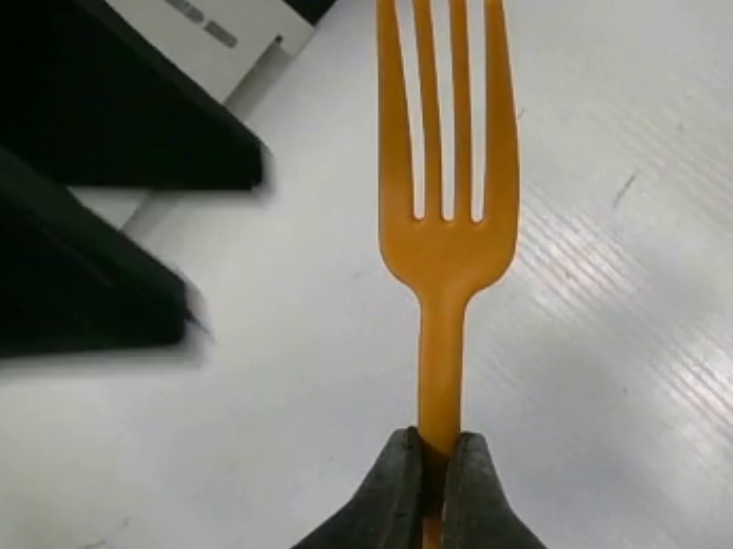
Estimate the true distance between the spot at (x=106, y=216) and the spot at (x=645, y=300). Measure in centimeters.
The estimated distance from the spot at (x=645, y=300) to the spot at (x=106, y=216) is 29.1 centimeters.
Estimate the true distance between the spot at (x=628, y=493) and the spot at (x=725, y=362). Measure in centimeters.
The estimated distance from the spot at (x=725, y=362) to the spot at (x=628, y=493) is 6.3 centimeters.
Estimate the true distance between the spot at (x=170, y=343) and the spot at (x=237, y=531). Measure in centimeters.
The estimated distance from the spot at (x=237, y=531) to the spot at (x=170, y=343) is 28.8 centimeters.
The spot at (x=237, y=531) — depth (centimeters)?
The range from the camera to the spot at (x=237, y=531) is 40.3 centimeters.
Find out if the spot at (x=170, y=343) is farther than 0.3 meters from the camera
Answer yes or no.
No
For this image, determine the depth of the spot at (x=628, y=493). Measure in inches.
Measured from the camera, the spot at (x=628, y=493) is 12.1 inches away.
